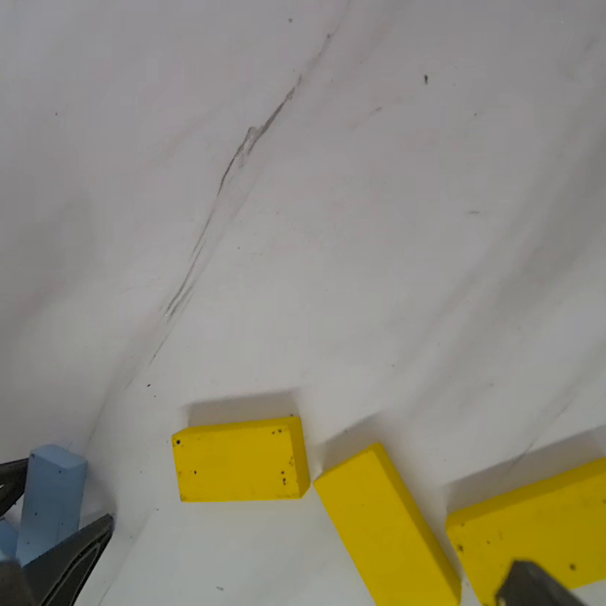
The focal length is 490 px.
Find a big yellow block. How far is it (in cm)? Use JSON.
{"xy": [243, 459], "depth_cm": 21.9}
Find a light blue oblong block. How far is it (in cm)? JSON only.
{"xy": [58, 469], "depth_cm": 25.8}
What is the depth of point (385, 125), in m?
0.207
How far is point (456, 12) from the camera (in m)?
0.196
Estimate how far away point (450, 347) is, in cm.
19.7
